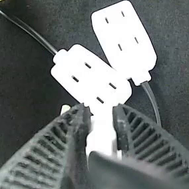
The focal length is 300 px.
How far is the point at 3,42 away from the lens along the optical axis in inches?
8.81

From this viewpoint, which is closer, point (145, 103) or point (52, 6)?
point (145, 103)

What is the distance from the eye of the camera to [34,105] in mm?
211

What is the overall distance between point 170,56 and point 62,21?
8.3cm

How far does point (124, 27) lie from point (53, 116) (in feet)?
0.25

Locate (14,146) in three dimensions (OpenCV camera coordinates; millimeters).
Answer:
(-52, 34, 207)

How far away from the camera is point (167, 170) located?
0.09m

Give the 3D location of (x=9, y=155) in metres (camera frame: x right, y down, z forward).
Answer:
(-0.055, 0.040, 0.207)

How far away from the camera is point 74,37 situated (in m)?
0.22

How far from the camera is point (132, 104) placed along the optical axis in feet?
0.66

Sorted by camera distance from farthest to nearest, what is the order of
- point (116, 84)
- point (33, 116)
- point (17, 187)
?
point (33, 116) > point (116, 84) > point (17, 187)

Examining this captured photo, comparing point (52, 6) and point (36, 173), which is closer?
point (36, 173)

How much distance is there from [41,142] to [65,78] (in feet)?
0.29

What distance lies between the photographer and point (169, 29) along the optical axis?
0.689ft

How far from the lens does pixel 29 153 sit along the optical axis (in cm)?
10.2

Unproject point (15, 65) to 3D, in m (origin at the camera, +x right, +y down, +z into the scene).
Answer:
(-0.056, -0.021, 0.219)

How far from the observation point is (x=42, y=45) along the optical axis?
0.22 metres

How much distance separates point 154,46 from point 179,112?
1.94 inches

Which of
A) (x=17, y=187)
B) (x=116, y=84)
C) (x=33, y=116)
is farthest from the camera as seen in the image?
(x=33, y=116)

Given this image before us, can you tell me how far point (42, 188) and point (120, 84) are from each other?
0.361 feet

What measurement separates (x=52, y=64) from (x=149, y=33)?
0.238ft

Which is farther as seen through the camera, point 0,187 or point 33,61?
point 33,61

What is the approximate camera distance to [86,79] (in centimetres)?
18.8
